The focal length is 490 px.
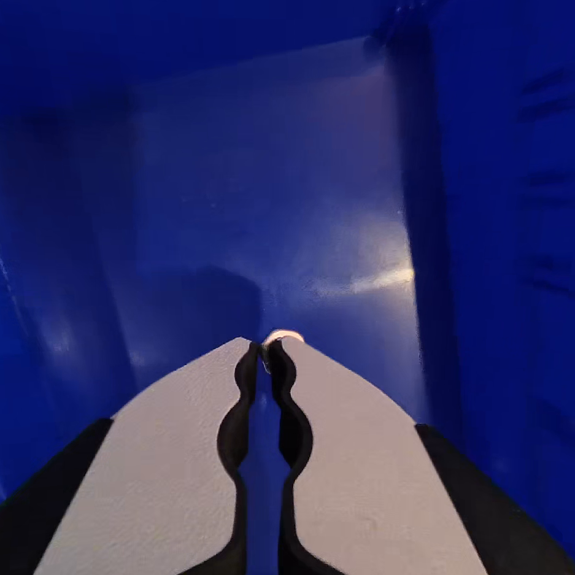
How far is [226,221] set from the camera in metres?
0.207

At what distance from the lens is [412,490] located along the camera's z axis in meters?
0.078

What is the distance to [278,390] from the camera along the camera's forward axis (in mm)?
123

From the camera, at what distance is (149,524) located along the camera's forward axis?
0.223 feet

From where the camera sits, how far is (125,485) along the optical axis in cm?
7.5

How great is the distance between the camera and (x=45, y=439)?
0.206 meters

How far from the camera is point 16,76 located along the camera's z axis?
16.9 centimetres

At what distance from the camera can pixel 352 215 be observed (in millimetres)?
208
